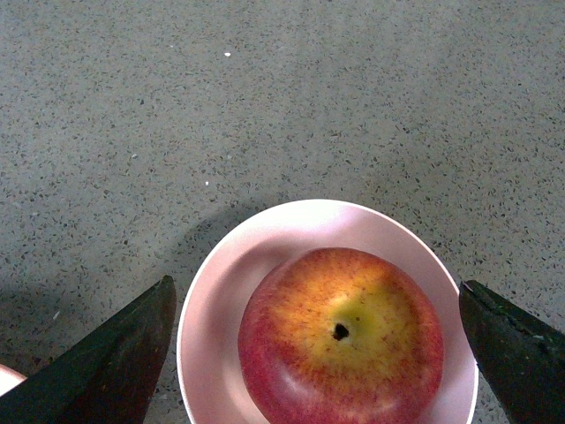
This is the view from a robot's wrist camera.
Query: Robot, is the bowl at 291,229 under 51mm from your finger tips? Write 1 for yes and 0 for no.
Result: 0
Query: What movement along the gripper's own three axes takes its tips to the apple in millimeters? Reply in plain English.
Result: I can touch the apple with my fingertips by moving 9mm to the right, 19mm down and 2mm back.
